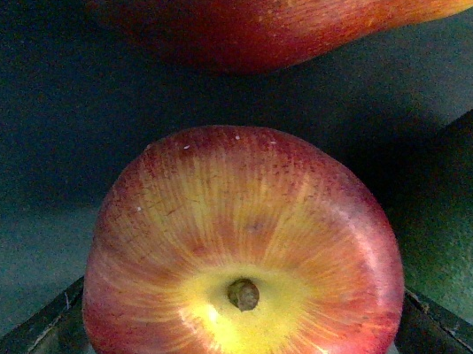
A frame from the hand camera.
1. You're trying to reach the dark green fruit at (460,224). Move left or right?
right
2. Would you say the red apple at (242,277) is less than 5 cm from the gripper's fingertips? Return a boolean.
True
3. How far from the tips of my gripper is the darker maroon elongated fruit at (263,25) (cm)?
7
